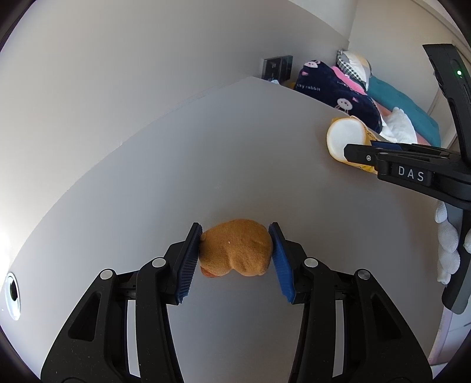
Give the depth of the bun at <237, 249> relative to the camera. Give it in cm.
9.3 centimetres
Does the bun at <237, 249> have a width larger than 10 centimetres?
no
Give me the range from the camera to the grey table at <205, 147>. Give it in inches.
7.6 inches
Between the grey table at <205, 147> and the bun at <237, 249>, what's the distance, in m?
0.131 metres
